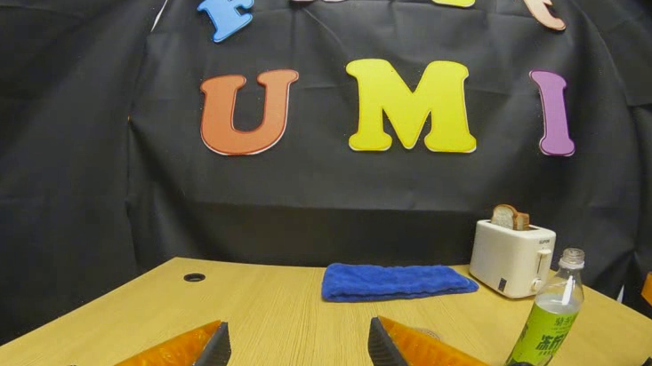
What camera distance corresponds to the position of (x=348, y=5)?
784mm

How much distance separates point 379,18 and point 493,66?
392 mm

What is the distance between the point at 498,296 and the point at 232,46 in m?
1.136

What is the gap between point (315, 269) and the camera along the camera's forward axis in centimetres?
72.7

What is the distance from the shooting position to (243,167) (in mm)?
779

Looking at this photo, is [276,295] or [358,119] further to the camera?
[358,119]

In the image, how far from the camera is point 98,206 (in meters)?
0.689

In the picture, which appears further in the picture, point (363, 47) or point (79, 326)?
point (363, 47)

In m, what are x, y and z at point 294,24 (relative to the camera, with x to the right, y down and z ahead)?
(-0.089, -0.610, 0.814)

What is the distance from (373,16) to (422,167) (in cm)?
57.6

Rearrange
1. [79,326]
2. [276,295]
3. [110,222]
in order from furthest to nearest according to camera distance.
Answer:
[110,222]
[276,295]
[79,326]

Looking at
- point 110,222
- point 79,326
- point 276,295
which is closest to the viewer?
point 79,326

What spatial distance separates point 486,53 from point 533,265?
0.703 metres

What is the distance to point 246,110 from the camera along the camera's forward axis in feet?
2.637

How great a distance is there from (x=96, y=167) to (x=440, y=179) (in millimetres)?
1043

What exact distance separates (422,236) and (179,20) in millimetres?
1265

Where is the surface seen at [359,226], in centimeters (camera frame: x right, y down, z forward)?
(9.0, 12.7, 73.2)

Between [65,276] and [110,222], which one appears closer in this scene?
[65,276]

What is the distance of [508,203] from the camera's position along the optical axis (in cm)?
68.9

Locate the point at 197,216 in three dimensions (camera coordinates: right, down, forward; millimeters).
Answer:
(-385, 109, 781)

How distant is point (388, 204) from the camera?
72.7 cm

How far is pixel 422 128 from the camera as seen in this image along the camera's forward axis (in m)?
0.732

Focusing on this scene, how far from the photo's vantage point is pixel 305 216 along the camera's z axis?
0.746 meters
